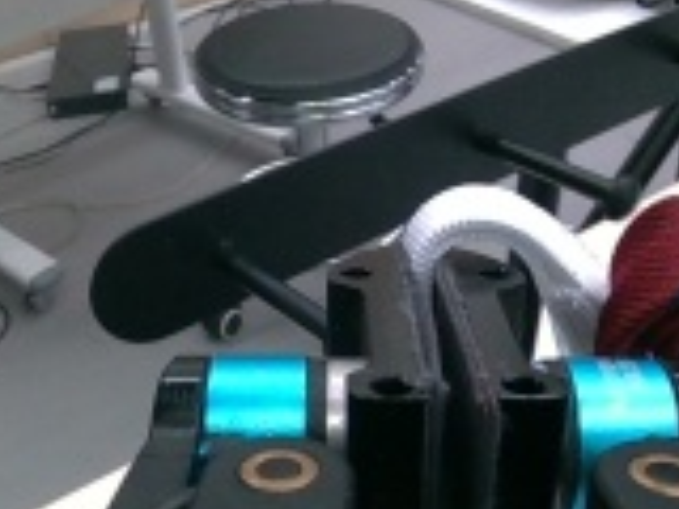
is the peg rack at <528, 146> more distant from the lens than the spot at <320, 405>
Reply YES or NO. YES
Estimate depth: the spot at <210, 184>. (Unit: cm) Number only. 190.1
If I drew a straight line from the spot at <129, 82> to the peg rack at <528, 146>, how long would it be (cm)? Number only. 214.1
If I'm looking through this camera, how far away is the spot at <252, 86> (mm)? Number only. 1215
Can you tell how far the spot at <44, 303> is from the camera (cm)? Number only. 159.5
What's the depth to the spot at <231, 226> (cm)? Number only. 17.6
